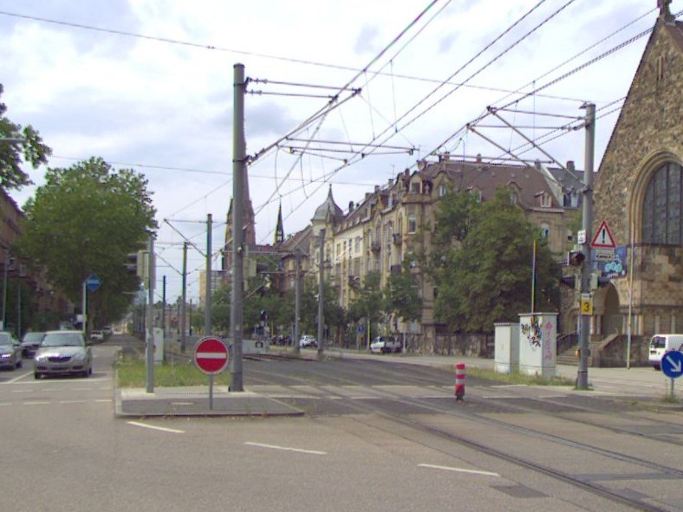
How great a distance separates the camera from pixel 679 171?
52320 mm

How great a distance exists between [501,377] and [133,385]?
1179 cm

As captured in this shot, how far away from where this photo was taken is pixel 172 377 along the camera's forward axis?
22471 mm

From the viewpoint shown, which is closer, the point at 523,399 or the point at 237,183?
the point at 523,399

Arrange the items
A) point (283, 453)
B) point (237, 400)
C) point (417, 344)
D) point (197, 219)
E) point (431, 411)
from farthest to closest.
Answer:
point (417, 344) → point (197, 219) → point (237, 400) → point (431, 411) → point (283, 453)

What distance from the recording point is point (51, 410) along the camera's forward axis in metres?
15.6

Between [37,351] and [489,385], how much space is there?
14.1 m

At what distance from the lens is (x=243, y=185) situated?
67.4 feet

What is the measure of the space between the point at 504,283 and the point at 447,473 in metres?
53.4

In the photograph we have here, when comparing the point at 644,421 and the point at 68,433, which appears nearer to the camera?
the point at 68,433

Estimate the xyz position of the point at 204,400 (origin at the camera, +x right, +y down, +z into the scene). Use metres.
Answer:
(-2.73, 2.81, 17.19)

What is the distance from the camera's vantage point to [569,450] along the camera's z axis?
1049cm

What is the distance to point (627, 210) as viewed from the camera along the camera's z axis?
5625cm

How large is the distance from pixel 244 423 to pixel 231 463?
13.0 feet

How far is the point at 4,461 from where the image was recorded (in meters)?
10.00

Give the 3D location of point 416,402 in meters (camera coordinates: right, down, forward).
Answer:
(1.56, 2.93, 17.66)

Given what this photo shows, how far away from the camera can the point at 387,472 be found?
879 centimetres

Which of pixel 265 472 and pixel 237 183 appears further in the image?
pixel 237 183

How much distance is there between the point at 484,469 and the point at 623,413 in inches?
303

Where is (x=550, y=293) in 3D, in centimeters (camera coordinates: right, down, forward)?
(1905, 331, 7771)

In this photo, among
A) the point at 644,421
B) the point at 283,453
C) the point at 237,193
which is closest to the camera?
the point at 283,453

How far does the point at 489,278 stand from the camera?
60.9m

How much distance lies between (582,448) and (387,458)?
8.95 feet
